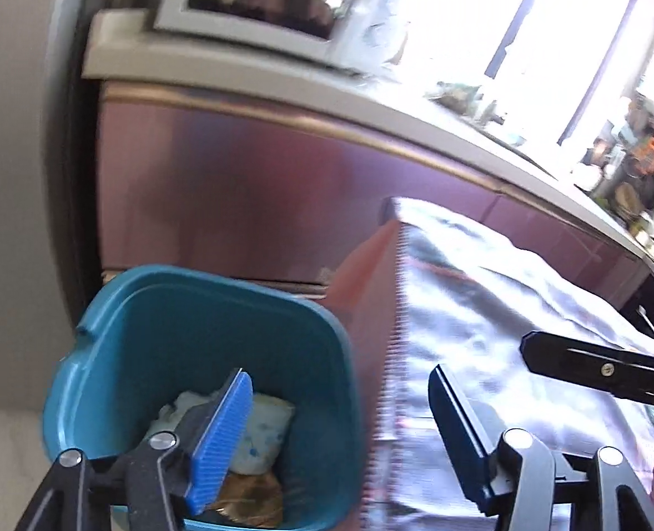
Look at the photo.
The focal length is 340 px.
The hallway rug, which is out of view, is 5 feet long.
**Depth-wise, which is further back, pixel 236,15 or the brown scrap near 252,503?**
Pixel 236,15

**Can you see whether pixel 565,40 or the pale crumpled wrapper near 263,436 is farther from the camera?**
Pixel 565,40

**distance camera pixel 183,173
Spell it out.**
Forty-four centimetres

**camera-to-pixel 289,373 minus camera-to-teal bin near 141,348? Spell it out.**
Four centimetres

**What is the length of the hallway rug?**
The hallway rug is 5 feet long.

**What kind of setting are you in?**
Indoors, apparently a kitchen

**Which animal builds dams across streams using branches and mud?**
Beavers build dams across streams using branches and mud.

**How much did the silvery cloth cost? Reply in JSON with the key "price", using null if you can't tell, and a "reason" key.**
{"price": null, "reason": "The cost of the cloth can't be told from a photo."}

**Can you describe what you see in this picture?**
Black gripper parts, one with a blue pad, are in front of an open container holding some scraps, next to a shiny silvery cloth and below a pale countertop.

